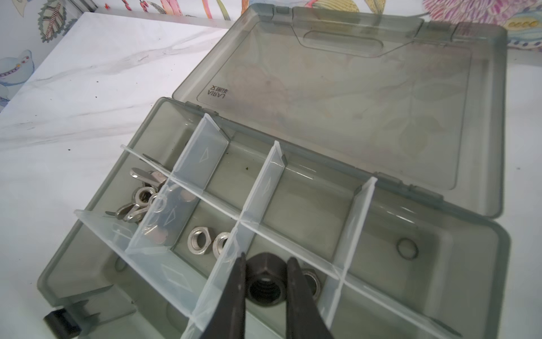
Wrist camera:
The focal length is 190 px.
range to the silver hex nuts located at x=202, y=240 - 192 mm
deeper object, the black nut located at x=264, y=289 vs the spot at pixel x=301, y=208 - the spot at pixel x=301, y=208
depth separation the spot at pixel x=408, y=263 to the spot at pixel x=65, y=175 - 124 mm
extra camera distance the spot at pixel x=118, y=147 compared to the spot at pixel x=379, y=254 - 112 mm
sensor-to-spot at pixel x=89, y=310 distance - 158 mm
